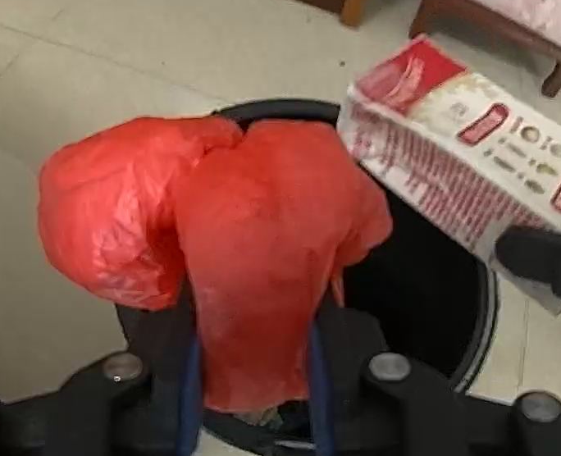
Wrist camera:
nearer item, the surface at (504, 384) vs the surface at (336, 88) ... The surface at (504, 384)
closer to camera (the crumpled red plastic bag located at (259, 242) vs the surface at (380, 161)) ... The crumpled red plastic bag located at (259, 242)
z offset the surface at (396, 17) from the surface at (247, 111) ... 0.500 metres
measured depth of the surface at (517, 298) ... 0.593 metres
the surface at (387, 104) observed depth ... 0.167 metres
